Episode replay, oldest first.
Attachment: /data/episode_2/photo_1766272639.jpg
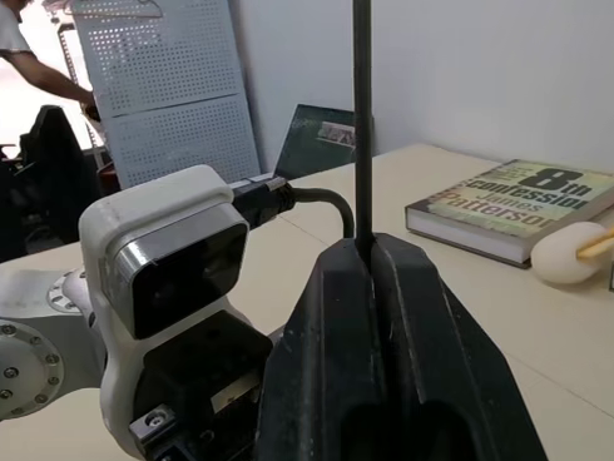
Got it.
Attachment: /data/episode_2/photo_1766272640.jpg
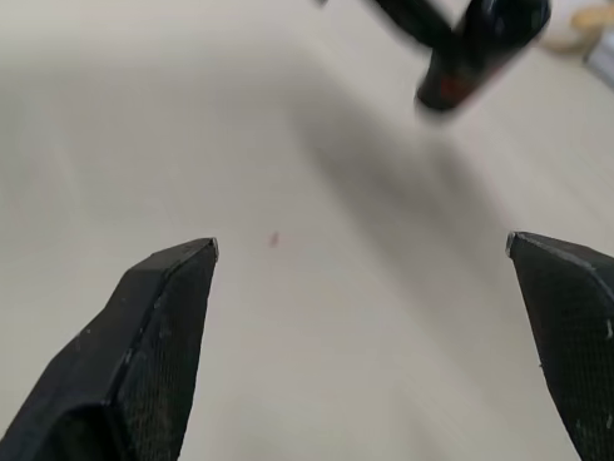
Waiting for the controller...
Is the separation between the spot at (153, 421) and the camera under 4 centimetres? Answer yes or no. No.
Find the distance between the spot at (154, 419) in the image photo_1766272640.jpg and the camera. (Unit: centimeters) 6.8
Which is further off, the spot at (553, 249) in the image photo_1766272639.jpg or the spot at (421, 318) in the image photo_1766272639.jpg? spot at (553, 249) in the image photo_1766272639.jpg
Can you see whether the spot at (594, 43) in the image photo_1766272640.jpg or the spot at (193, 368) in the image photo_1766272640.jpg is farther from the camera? spot at (594, 43) in the image photo_1766272640.jpg
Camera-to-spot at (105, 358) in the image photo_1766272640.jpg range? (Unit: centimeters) 6.2
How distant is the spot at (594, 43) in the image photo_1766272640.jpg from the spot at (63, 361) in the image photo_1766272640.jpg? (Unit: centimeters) 57.2
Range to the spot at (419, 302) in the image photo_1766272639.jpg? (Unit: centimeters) 7.1
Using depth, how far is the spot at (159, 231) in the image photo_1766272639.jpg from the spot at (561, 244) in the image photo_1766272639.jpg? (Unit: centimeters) 45.7
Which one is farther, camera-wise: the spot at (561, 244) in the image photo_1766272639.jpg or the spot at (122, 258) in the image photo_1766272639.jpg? spot at (561, 244) in the image photo_1766272639.jpg
